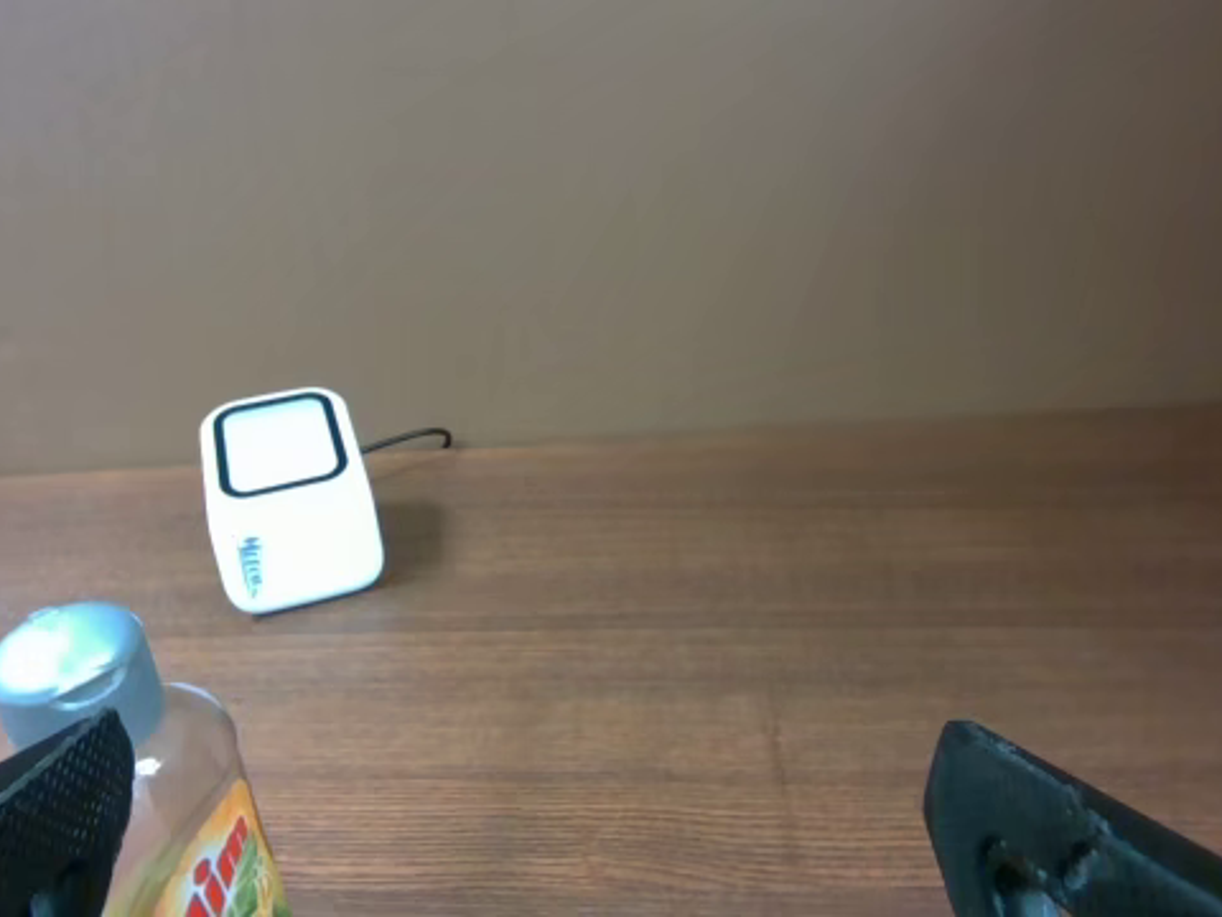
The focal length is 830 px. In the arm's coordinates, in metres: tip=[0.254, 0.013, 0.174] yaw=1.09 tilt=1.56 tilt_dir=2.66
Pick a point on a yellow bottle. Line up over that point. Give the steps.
Yellow bottle: pixel (70, 666)
Going straight down, the gripper lands: below the picture
Offset right in the picture ≈ -0.097 m
Offset up in the picture ≈ 0.062 m
Picture right, in the arm's axes = (cos(yaw), sin(yaw)) = (cos(1.09), sin(1.09)) = (0.462, 0.887)
Picture up, in the arm's axes = (-sin(yaw), cos(yaw)) = (-0.887, 0.462)
Move = offset right × picture right + offset up × picture up = -0.097 × (0.462, 0.887) + 0.062 × (-0.887, 0.462) = (-0.100, -0.057) m
New position = tip + move = (0.254, 0.013) + (-0.100, -0.057) = (0.154, -0.044) m
Distance to move = √((-0.100)² + (-0.057)²) = 0.115 m
Already lined up (within 0.02 m)? 0.115 ≥ 0.02, so no
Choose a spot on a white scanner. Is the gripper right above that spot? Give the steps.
White scanner: pixel (291, 508)
Going straight down, the gripper lands: below the picture
Offset right in the picture ≈ -0.142 m
Offset up in the picture ≈ 0.324 m
Picture right, in the arm's axes = (cos(yaw), sin(yaw)) = (cos(1.09), sin(1.09)) = (0.462, 0.887)
Picture up, in the arm's axes = (-sin(yaw), cos(yaw)) = (-0.887, 0.462)
Move = offset right × picture right + offset up × picture up = -0.142 × (0.462, 0.887) + 0.324 × (-0.887, 0.462) = (-0.353, 0.024) m
New position = tip + move = (0.254, 0.013) + (-0.353, 0.024) = (-0.099, 0.037) m
Distance to move = √((-0.353)² + 0.024²) = 0.354 m
Lined up (within 0.02 m)? 0.354 ≥ 0.02, so no
